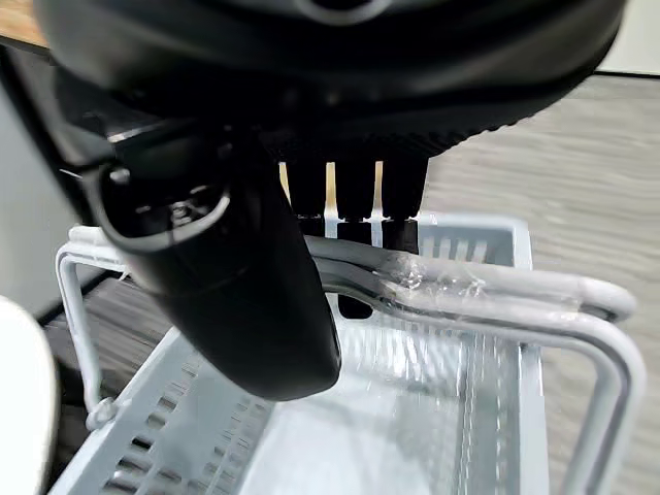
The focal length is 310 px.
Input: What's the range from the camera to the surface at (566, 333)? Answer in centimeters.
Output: 8.3 centimeters
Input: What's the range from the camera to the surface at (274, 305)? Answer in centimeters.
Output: 6.4 centimeters
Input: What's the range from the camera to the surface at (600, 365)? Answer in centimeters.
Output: 8.5 centimeters
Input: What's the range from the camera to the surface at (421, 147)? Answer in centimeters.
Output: 7.2 centimeters
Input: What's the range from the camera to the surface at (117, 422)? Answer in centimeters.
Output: 19.9 centimeters
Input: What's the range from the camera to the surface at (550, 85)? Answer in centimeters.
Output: 5.2 centimeters
